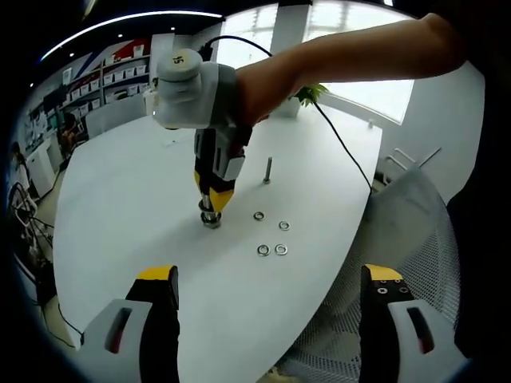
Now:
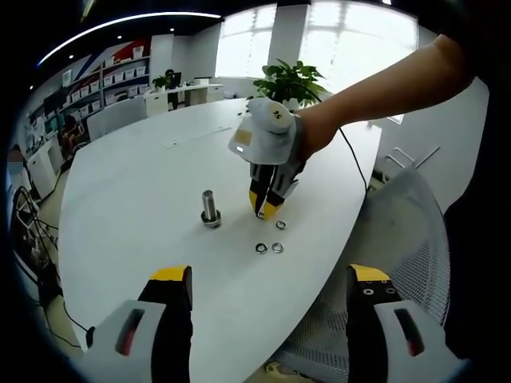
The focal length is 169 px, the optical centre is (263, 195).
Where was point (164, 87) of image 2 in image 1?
hidden
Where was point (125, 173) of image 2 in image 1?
[123, 171]
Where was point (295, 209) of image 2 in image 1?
[298, 210]
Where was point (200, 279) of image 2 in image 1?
[199, 282]
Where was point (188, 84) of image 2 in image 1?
hidden
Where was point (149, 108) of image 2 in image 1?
[148, 106]
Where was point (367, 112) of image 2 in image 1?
moved
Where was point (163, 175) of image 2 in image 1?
[161, 174]
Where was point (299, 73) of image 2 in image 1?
hidden
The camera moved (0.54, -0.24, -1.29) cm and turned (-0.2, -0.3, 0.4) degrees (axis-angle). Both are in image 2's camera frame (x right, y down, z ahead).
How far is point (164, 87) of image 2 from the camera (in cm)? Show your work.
In image 1: hidden, so can't triangulate
Depth: about 217.2 cm
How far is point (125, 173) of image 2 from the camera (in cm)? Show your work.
In image 1: (123, 171)
Lens distortion: too large to triangulate
Depth: about 36.3 cm
